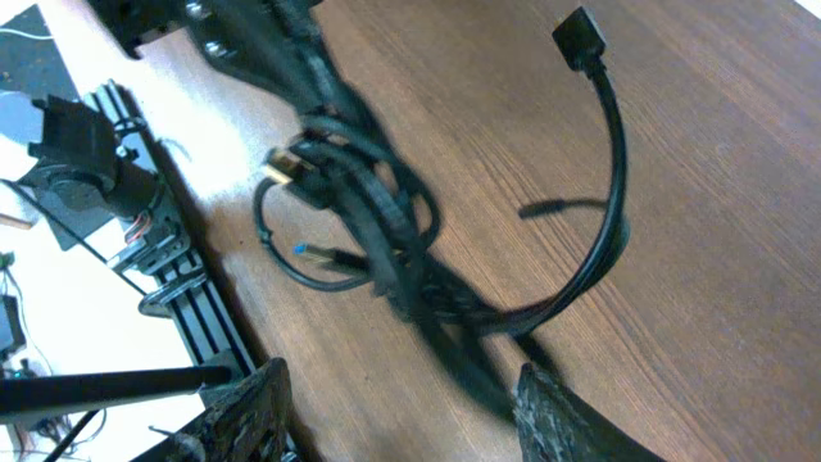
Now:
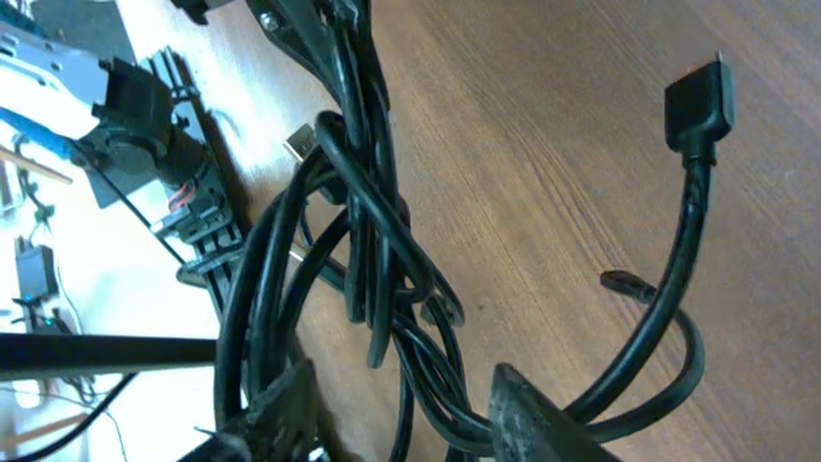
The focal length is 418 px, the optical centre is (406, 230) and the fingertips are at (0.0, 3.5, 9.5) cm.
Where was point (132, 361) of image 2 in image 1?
[97, 397]
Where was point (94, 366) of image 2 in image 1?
[59, 406]
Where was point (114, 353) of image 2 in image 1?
[80, 390]
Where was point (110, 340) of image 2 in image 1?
[76, 378]
